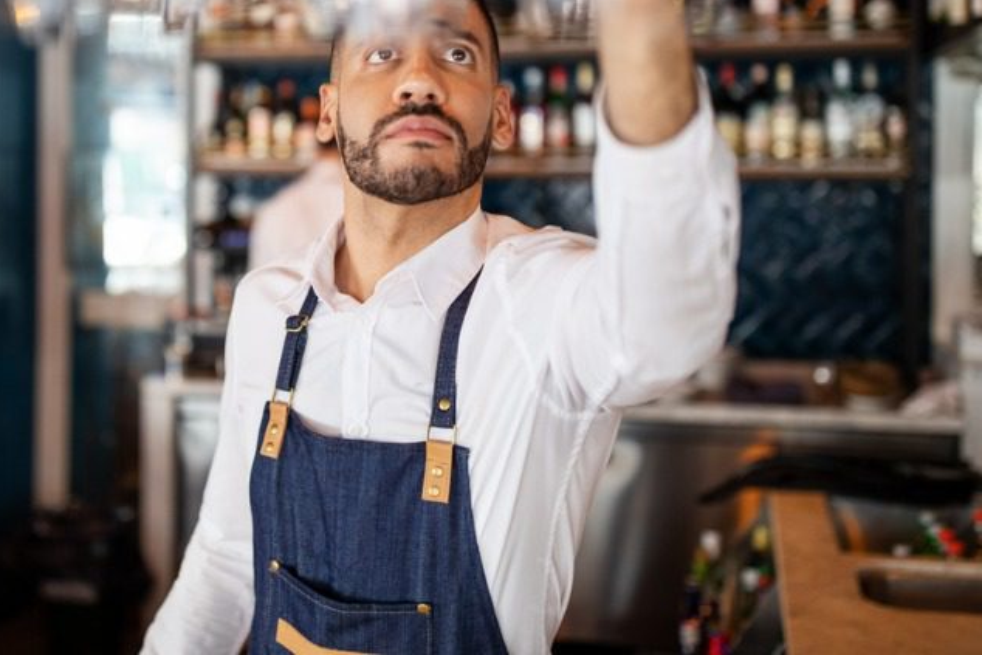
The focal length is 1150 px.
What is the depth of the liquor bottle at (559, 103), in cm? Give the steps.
Edges: (556, 64), (559, 153)
True size ≈ 35.2 cm
Apparent size = √((559 − 556)² + (153 − 64)²) = 89 px
Distance = focal length × true size ÷ apparent size = 1150 × 35.2 ÷ 89 = 454.8 cm
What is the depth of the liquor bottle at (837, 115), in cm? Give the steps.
Edges: (839, 58), (839, 159)
True size ≈ 38.7 cm
Apparent size = 159 − 58 = 101 px
Distance = focal length × true size ÷ apparent size = 1150 × 38.7 ÷ 101 = 440.6 cm
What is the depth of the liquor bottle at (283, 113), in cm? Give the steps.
Edges: (286, 78), (281, 158)
True size ≈ 33.5 cm
Apparent size = √((286 − 281)² + (158 − 78)²) = 80 px
Distance = focal length × true size ÷ apparent size = 1150 × 33.5 ÷ 80 = 481.6 cm
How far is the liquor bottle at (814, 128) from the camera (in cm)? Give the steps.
Edges: (812, 84), (812, 163)
True size ≈ 29.4 cm
Apparent size = 163 − 84 = 79 px
Distance = focal length × true size ÷ apparent size = 1150 × 29.4 ÷ 79 = 428.0 cm
